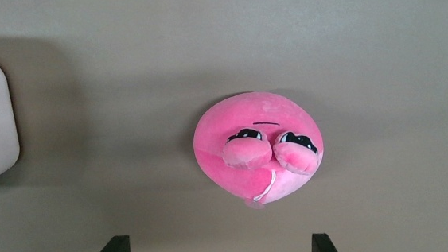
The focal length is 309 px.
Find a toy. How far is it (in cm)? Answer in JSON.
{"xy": [257, 144], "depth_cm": 32.8}
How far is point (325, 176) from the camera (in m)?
0.53
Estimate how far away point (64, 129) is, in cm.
51.2
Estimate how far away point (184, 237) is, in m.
0.57
